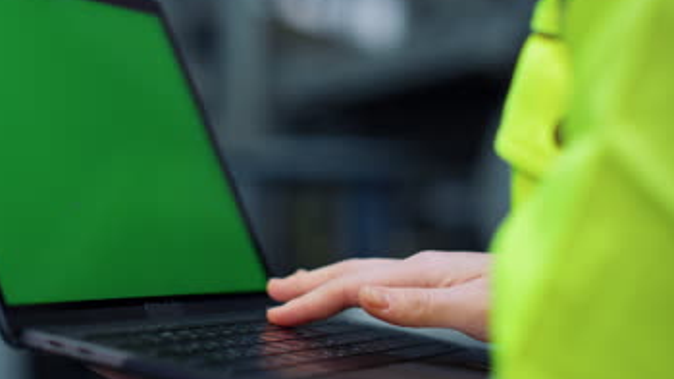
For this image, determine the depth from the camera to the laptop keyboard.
Around 751mm.
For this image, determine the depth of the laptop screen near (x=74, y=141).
Around 846mm.
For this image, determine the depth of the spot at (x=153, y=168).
Around 895mm.
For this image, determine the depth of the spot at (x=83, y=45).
Around 889mm.
